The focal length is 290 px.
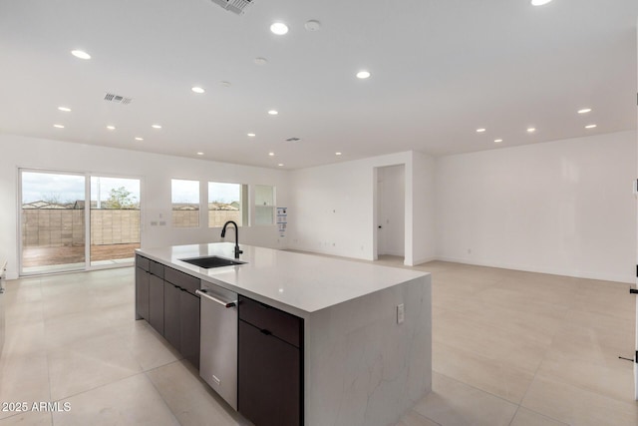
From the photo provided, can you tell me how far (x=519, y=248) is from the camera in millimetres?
6492

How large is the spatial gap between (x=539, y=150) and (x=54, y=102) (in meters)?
8.58

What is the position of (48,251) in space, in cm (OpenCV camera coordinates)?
(-560, 80, 604)

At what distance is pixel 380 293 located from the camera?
170 cm

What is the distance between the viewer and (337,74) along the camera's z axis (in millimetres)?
3100

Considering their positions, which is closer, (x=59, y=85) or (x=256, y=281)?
(x=256, y=281)

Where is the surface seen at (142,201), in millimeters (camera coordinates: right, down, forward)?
(-4312, -292, 7109)

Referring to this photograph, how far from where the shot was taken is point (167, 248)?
3551 millimetres

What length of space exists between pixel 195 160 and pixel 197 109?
4238 mm

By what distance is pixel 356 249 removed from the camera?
825 cm

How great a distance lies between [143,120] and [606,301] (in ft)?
24.5

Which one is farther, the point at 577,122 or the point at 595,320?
the point at 577,122

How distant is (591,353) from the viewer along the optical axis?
2.69 metres

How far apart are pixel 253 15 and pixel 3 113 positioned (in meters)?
4.67

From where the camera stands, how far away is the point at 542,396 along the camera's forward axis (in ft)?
6.81

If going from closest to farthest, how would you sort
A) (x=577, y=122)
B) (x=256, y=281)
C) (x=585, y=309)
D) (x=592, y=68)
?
(x=256, y=281) < (x=592, y=68) < (x=585, y=309) < (x=577, y=122)

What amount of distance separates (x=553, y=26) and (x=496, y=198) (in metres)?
5.22

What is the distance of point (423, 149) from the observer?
6840mm

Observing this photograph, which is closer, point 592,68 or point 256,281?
point 256,281

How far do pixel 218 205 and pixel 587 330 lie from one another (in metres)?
8.14

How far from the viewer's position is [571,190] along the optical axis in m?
5.86

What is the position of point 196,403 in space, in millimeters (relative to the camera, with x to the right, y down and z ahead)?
(-837, 1305, 2000)

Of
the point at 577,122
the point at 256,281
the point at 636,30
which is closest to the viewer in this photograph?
the point at 256,281
